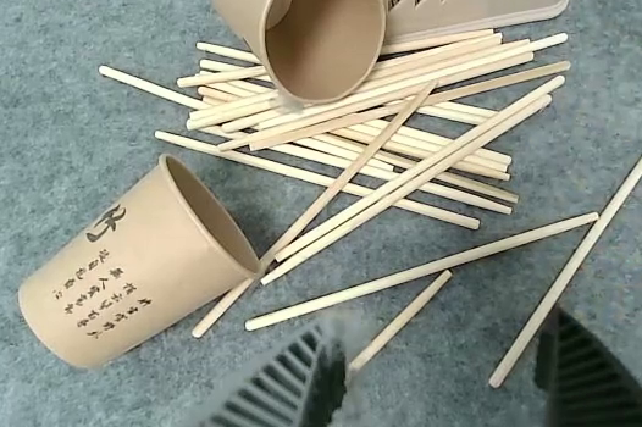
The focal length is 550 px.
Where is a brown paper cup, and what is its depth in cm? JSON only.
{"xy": [166, 249], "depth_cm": 23.3}
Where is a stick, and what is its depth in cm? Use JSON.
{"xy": [505, 367], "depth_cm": 27.6}
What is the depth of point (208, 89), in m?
0.33
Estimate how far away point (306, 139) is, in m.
0.32
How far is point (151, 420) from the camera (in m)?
0.27
